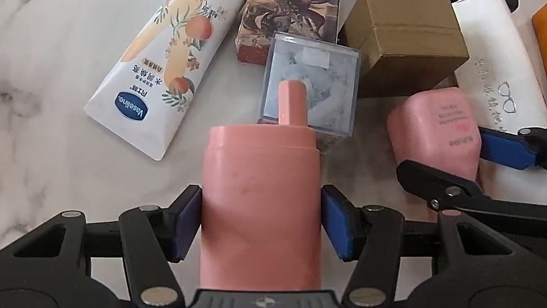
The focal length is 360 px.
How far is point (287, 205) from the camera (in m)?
0.12
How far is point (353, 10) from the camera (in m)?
0.18
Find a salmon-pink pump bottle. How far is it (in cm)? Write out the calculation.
Pixel: (261, 178)
Opposite edges: (202, 186), (319, 186)
Span in the image = 319 − 202 = 117 px
True span ≈ 4.4 cm
Depth = focal length × true span ÷ span in the image = 360 × 4.4 ÷ 117 = 13.5 cm
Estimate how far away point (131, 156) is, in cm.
18.6
